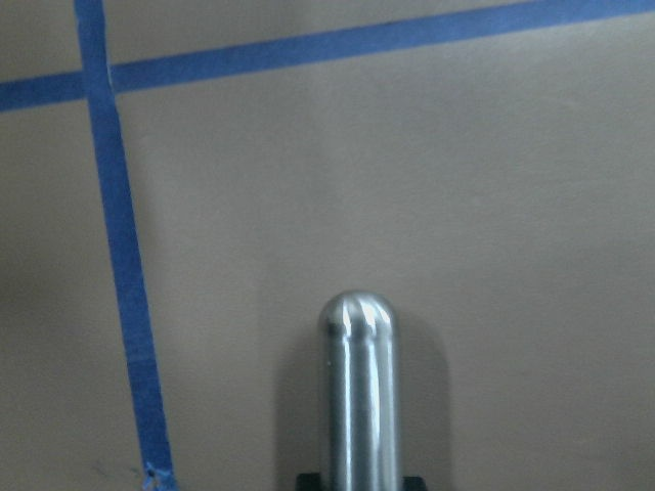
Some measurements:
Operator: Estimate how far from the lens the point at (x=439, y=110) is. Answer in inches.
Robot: 6.3 inches, roughly.
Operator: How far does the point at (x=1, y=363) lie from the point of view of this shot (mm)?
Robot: Roughly 155 millimeters from the viewpoint.
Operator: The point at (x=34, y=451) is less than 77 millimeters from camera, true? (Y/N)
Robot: N
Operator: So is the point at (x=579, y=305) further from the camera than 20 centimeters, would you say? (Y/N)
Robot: N
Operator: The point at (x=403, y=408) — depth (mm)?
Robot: The depth is 158 millimeters.
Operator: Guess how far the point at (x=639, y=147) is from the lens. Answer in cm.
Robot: Depth: 16.1 centimeters.
